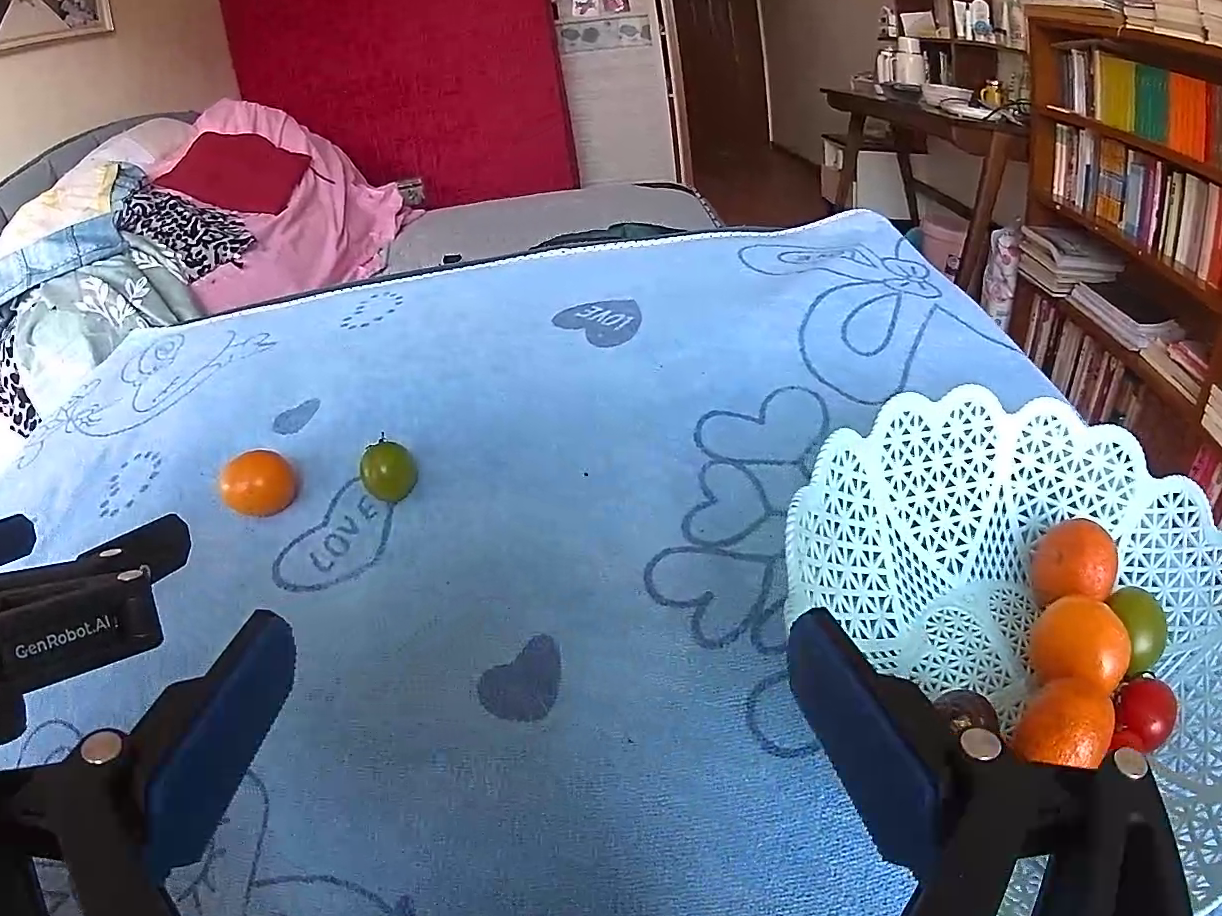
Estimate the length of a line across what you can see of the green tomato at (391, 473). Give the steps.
True size ≈ 3.1 cm
Opposite edges: (363, 454), (413, 487)
Size in the image = √((413 - 363)² + (487 - 454)²) = 60 px
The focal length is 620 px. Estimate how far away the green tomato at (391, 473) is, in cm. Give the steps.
Depth = focal length · true size / size in the image = 620 · 3.1 / 60 = 32.0 cm
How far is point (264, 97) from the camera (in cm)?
281.5
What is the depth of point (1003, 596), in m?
0.19
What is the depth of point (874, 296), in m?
0.39
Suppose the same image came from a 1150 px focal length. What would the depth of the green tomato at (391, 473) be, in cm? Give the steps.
Depth = focal length · true size / size in the image = 1150 · 3.1 / 60 = 59.4 cm
